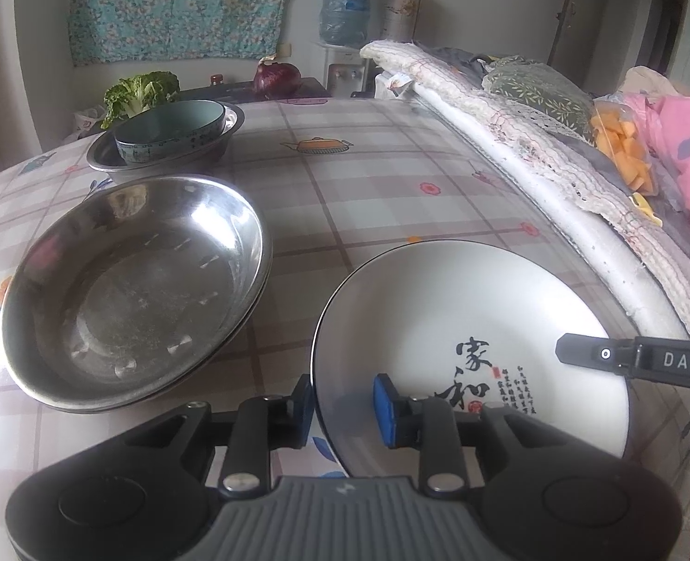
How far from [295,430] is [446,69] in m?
0.662

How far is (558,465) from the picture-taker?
5.5 cm

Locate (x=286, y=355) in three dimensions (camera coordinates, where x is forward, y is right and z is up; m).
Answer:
(0.192, -0.034, -0.042)

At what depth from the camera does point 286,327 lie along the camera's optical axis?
20.6 centimetres

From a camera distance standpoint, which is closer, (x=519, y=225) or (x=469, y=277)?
(x=469, y=277)

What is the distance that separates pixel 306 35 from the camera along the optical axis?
1671mm

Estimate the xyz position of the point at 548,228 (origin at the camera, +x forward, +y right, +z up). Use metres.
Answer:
(0.325, 0.219, 0.059)

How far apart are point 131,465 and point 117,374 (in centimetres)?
14.3

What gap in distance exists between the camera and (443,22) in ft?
5.547

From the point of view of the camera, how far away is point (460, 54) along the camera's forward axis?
787 mm

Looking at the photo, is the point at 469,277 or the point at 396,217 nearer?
the point at 469,277

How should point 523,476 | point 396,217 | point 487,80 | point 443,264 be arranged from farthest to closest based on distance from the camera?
point 487,80 > point 396,217 > point 443,264 > point 523,476

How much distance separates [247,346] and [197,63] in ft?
6.828

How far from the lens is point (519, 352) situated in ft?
0.653

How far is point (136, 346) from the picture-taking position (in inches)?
7.14

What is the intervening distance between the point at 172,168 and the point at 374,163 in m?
0.206

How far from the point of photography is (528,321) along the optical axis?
20.7 centimetres

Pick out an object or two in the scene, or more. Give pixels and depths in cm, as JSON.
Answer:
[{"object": "table", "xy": [364, 180], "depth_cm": 33.4}, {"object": "white plate", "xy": [457, 309], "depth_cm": 21.2}, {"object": "steel basin", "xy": [133, 291], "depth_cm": 20.8}]
